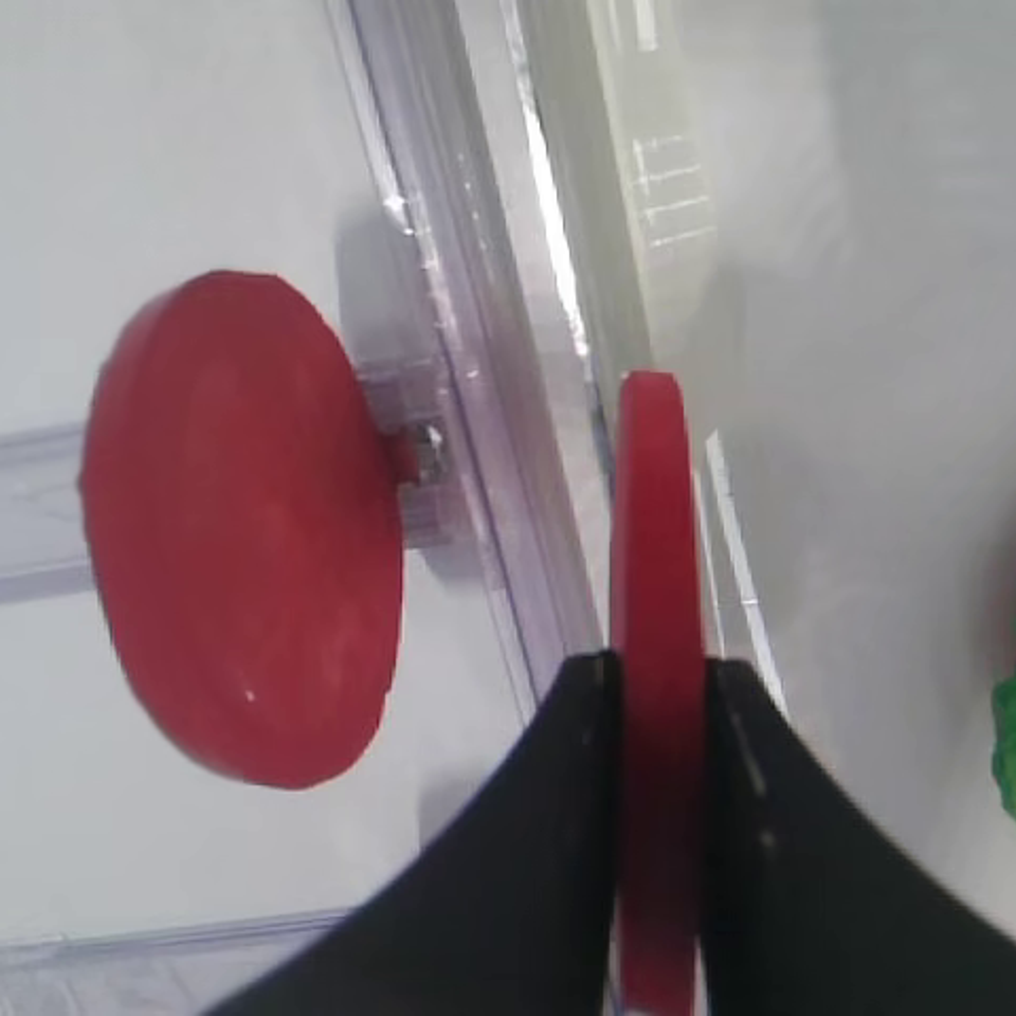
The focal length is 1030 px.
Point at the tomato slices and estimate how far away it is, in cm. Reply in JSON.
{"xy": [240, 557], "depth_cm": 14.4}
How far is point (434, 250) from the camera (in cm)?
19.4
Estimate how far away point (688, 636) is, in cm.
10.5
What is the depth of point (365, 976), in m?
0.061
